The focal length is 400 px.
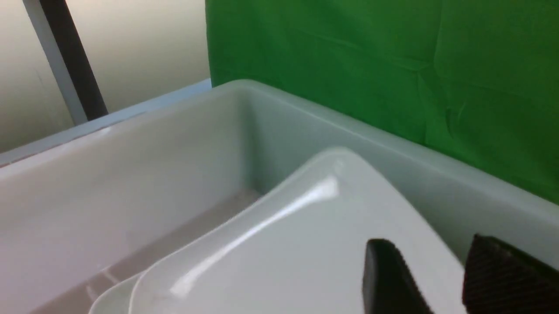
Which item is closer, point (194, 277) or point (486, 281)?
point (486, 281)

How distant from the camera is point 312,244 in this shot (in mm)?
354

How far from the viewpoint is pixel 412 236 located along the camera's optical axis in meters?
0.328

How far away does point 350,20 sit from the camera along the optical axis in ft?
1.156

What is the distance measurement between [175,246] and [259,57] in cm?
23.8

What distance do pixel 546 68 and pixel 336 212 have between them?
0.197 m

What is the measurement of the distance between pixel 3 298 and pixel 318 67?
1.247 ft

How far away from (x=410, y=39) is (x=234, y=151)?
264mm

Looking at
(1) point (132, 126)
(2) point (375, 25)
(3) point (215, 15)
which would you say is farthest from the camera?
(3) point (215, 15)

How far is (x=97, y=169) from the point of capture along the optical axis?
39.4 cm

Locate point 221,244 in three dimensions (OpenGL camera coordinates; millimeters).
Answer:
(-63, -75, -372)

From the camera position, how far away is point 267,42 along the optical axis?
0.449 meters

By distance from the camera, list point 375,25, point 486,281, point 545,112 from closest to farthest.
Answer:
point 486,281
point 545,112
point 375,25

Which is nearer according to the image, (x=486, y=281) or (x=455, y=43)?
(x=486, y=281)

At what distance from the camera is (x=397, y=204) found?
33.3 cm

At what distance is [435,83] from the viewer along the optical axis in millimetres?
311

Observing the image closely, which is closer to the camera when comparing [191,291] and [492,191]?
[492,191]

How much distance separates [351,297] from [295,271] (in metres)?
0.053

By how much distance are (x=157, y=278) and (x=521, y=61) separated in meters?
0.326

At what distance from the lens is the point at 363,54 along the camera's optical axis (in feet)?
1.165

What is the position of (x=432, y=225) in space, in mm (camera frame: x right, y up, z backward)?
(115, -49, -315)

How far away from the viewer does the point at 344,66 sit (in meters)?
0.377

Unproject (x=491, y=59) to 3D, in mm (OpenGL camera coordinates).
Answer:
(139, 72, -272)
